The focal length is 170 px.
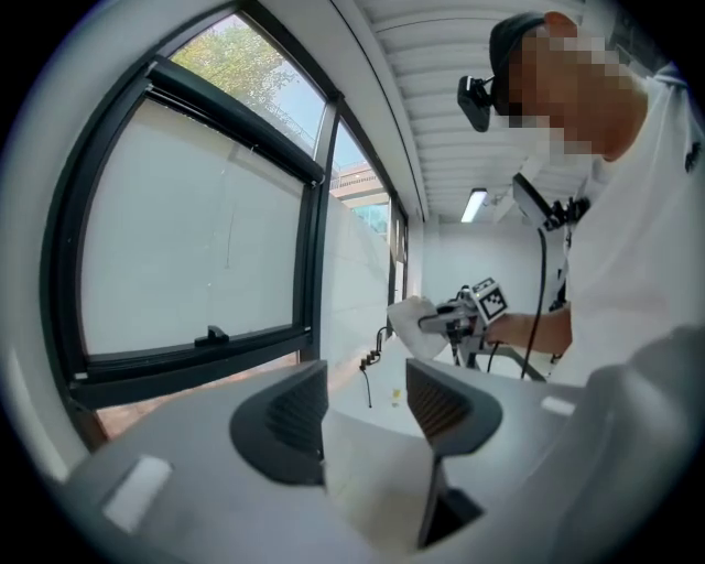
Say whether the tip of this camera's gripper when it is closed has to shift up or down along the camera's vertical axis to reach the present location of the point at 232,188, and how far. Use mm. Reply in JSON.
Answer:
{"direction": "up", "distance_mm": 341}

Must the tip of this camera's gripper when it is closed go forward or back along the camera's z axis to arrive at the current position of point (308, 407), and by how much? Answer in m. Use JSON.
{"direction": "back", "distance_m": 0.027}

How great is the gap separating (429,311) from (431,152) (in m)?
1.908

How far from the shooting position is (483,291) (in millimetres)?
293

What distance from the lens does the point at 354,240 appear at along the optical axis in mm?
1183

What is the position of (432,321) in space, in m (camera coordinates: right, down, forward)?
(0.161, 0.090, 0.321)

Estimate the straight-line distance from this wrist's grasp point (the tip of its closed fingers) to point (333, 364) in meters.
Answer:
0.975

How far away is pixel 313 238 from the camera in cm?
68.5

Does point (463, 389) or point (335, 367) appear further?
point (335, 367)

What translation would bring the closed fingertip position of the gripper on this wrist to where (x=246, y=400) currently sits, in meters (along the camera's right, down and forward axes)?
(-0.053, -0.003, -0.058)

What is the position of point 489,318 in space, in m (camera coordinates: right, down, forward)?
(0.274, 0.084, 0.277)

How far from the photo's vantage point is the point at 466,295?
0.321 metres

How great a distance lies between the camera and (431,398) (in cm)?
7.8

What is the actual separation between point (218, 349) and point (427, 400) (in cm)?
50.6

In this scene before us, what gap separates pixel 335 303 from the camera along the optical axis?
980 millimetres

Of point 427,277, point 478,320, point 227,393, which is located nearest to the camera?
point 227,393

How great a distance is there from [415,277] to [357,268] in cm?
166.2

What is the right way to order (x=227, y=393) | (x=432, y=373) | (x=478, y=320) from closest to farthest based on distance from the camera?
(x=227, y=393) < (x=432, y=373) < (x=478, y=320)

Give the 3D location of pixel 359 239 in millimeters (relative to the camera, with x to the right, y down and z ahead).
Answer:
(39, -295, 1258)

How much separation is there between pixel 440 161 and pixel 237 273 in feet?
7.066

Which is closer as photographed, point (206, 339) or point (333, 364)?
point (206, 339)

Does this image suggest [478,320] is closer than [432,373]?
No

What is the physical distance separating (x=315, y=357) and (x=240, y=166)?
80.9 centimetres

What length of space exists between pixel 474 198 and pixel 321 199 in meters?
1.847

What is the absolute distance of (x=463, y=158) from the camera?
1.392 m

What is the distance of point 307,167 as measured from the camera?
602 mm

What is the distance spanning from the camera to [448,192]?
2.058 meters
